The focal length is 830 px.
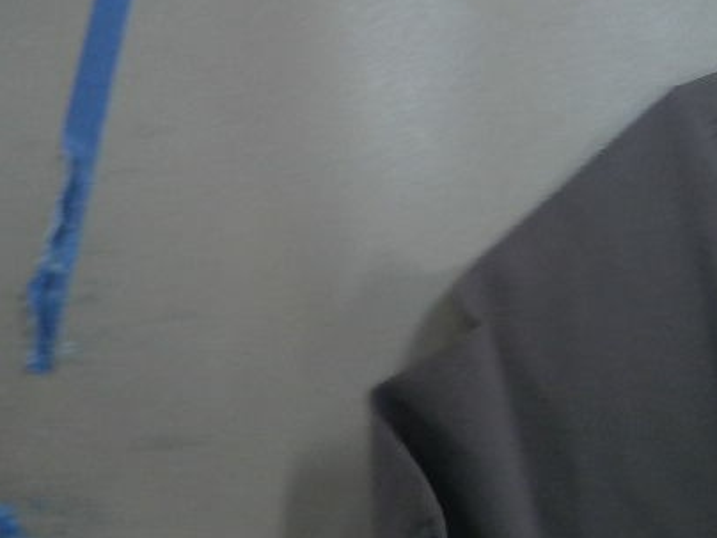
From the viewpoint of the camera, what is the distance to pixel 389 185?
0.219 metres

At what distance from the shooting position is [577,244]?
0.724 feet

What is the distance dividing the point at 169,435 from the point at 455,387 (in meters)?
0.070

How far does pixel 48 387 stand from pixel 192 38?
0.325ft

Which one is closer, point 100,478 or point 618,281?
point 100,478

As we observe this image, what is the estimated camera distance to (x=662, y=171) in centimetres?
22.9

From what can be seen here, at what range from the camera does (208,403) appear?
0.200 metres

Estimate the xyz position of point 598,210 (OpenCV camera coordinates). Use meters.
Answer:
(0.066, -0.016, 0.224)

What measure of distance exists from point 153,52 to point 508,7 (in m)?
0.102

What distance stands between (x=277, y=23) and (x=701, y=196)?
5.03 inches

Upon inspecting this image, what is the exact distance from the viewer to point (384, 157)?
0.221 metres

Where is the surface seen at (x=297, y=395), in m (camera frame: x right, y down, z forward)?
(-0.015, 0.031, 0.203)

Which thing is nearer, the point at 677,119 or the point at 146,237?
the point at 146,237

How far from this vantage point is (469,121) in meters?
0.227

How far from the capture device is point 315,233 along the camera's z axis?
0.702 feet

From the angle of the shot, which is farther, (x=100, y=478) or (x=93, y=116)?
(x=93, y=116)

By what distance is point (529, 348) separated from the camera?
21.2cm

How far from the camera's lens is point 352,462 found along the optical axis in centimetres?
20.0

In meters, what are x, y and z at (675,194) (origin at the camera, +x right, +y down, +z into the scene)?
(0.088, -0.021, 0.228)
